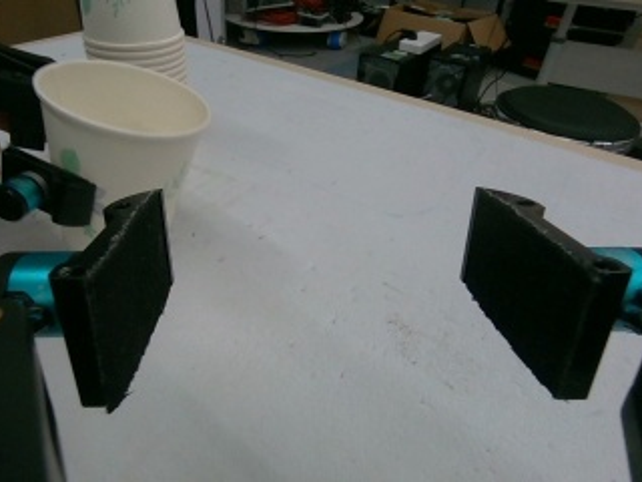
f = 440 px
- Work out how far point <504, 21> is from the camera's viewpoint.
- About 2503 mm.
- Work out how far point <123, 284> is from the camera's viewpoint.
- About 80 mm.
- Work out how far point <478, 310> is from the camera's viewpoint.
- About 250 mm.
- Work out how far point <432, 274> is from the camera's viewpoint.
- About 269 mm.
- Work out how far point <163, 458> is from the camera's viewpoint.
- About 170 mm.
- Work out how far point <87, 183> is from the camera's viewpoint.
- About 185 mm.
